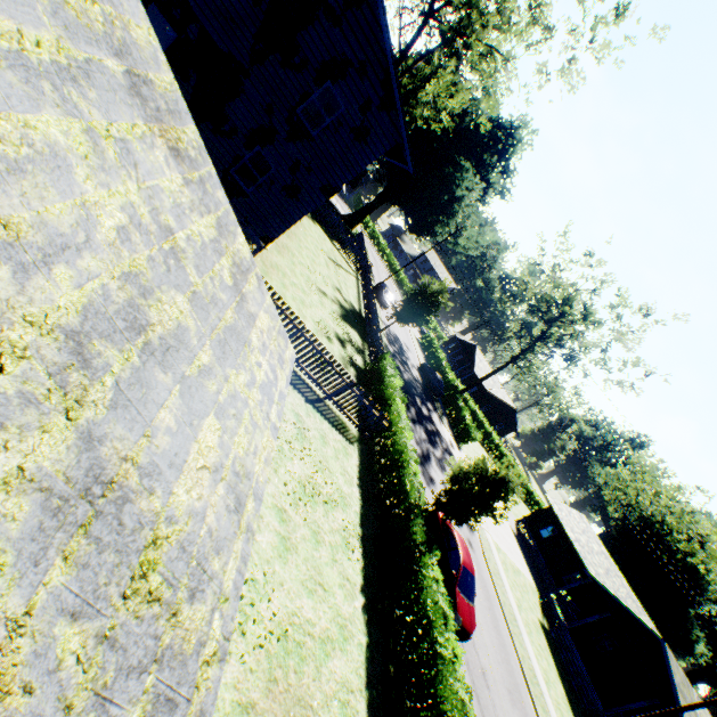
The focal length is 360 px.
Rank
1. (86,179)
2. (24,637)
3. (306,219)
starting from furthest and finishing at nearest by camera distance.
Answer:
(306,219) > (86,179) > (24,637)

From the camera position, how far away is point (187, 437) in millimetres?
2210

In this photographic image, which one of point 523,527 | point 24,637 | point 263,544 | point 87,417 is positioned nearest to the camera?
point 24,637

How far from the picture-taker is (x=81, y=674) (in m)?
1.29

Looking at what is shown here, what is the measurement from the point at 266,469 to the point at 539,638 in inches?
1208

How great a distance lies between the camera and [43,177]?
1679mm

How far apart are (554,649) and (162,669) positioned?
34924mm

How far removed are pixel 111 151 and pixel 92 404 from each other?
63.0 inches

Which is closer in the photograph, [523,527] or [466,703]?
[466,703]

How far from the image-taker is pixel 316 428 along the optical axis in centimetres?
1385

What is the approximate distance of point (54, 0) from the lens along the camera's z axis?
2056 millimetres

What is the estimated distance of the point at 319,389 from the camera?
51.1ft

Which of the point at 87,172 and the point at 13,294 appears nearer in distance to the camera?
the point at 13,294

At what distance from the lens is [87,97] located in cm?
212

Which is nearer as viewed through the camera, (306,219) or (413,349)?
(306,219)

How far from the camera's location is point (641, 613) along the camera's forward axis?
33014 millimetres

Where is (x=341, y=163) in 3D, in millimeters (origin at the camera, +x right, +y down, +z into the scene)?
(-699, -7868, 14753)

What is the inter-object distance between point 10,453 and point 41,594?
1.61 ft

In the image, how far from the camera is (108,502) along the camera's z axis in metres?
1.57

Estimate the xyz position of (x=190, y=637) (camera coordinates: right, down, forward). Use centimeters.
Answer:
(-84, 140, 182)

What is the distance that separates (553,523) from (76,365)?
1843 inches

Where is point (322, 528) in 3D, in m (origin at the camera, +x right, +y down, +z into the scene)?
(-1.10, 5.08, 10.88)

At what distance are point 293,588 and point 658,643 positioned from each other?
3071cm
